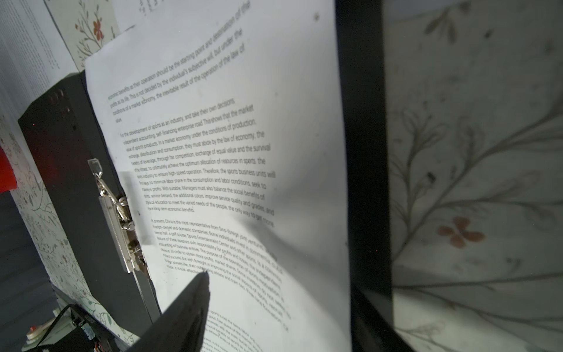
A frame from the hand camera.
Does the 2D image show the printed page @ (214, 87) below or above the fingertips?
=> above
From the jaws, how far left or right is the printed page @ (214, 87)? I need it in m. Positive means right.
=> -0.029
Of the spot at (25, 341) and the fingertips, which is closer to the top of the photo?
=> the fingertips
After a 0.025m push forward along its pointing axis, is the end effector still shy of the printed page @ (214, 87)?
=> yes
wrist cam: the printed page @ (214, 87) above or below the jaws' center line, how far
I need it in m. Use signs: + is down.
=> -0.078
